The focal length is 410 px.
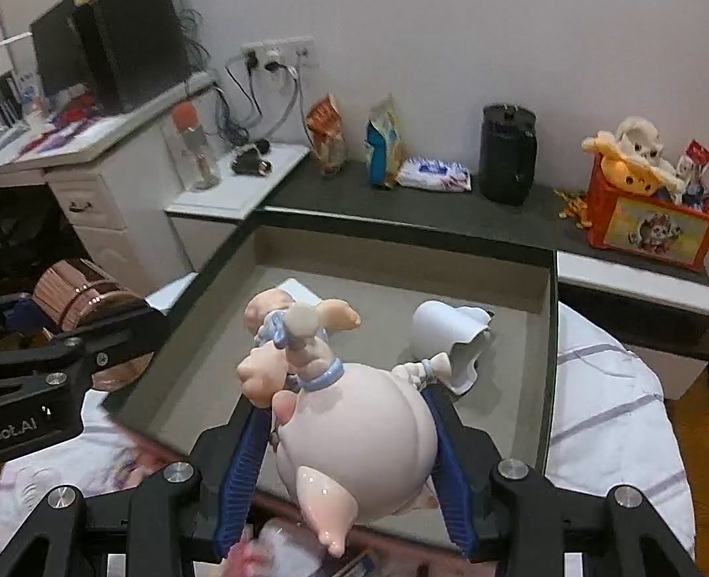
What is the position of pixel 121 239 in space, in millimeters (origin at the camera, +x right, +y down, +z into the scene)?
(-657, -140, 1016)

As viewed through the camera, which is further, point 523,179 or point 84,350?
point 523,179

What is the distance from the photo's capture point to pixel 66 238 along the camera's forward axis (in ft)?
4.994

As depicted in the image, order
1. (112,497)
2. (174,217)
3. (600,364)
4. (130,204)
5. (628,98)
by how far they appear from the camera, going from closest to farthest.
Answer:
(112,497)
(600,364)
(628,98)
(130,204)
(174,217)

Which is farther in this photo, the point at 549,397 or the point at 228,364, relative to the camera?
the point at 228,364

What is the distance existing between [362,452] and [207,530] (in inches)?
1.39

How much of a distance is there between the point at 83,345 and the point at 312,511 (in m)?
0.101

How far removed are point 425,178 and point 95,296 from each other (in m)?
0.996

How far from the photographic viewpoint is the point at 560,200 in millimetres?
982

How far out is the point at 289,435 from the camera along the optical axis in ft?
0.277

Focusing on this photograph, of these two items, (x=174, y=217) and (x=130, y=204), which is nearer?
(x=130, y=204)

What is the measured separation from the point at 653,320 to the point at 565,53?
672 millimetres

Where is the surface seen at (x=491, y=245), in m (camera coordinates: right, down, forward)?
(0.112, -0.036, 0.321)

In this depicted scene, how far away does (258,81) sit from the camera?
1127 millimetres

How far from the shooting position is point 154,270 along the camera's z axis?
111.7cm

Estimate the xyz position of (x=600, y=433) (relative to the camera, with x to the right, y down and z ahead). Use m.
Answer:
(0.176, 0.102, 0.239)

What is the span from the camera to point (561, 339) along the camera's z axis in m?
0.306

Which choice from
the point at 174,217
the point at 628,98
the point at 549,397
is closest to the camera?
the point at 549,397

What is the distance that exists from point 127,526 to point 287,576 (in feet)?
0.570

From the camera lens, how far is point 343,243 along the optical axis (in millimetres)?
374

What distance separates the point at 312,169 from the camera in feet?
3.924

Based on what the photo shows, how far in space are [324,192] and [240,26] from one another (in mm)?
596

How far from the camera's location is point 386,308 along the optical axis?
0.350 m
